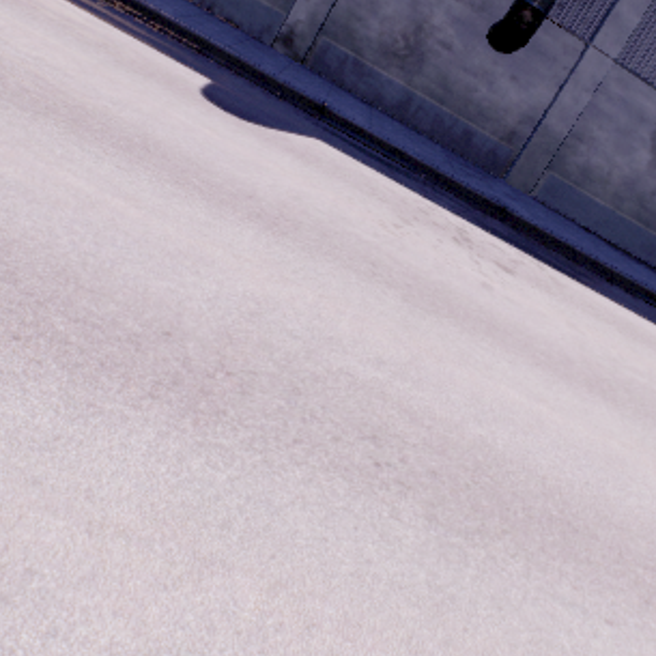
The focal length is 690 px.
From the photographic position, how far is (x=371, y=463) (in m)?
5.41

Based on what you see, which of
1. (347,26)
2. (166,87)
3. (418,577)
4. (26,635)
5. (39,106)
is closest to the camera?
(26,635)

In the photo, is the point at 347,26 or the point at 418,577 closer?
the point at 418,577

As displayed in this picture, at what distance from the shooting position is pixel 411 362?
717cm

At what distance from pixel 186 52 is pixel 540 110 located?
10875 millimetres

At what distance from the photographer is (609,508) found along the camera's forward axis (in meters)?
6.59

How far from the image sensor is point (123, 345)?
17.1 feet

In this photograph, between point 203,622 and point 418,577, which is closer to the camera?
point 203,622

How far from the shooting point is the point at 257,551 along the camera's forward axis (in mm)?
4242

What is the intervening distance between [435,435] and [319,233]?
3.72 meters

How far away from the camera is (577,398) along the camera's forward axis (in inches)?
338

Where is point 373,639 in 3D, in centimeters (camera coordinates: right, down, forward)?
(29, 164, 410)

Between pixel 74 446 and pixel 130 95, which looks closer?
pixel 74 446

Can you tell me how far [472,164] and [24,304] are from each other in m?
16.8

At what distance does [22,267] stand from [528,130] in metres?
17.6

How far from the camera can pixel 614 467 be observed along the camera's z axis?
24.3 feet

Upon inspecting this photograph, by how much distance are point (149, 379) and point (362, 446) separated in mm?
1629

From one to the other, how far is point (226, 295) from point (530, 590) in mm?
3451

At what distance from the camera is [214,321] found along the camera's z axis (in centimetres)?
602

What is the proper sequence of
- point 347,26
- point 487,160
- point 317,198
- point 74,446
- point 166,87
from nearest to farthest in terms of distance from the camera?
point 74,446, point 317,198, point 166,87, point 347,26, point 487,160

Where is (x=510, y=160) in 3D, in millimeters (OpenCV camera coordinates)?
(5672, -5206, 20359)

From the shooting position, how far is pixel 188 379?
5.22m

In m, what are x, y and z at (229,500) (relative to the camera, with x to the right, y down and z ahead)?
(-0.53, 0.96, 4.47)
